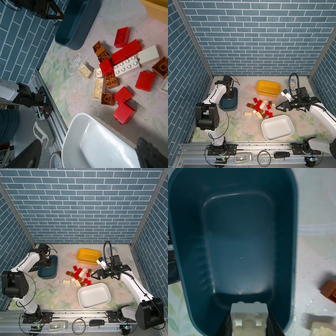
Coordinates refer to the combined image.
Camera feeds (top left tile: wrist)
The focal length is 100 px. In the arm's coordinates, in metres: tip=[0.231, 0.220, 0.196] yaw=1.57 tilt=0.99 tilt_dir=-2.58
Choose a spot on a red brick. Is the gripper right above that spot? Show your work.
Red brick: at (124, 113)
Where the gripper would land: (135, 130)
Error right in the picture ≈ -0.013 m
Error up in the picture ≈ 0.035 m
Picture right, in the arm's axes = (cos(yaw), sin(yaw)) = (cos(1.57), sin(1.57)) = (0.001, 1.000)
Picture up, in the arm's axes = (-sin(yaw), cos(yaw)) = (-1.000, 0.001)
Move = error right × picture right + error up × picture up = -0.013 × (0.001, 1.000) + 0.035 × (-1.000, 0.001) = (-0.035, -0.013) m
Target = tip + move = (0.231, 0.220) + (-0.035, -0.013) = (0.196, 0.207) m
Distance to move = √((-0.035)² + (-0.013)²) = 0.037 m
Lined up (within 0.02 m)? 0.037 ≥ 0.02, so no
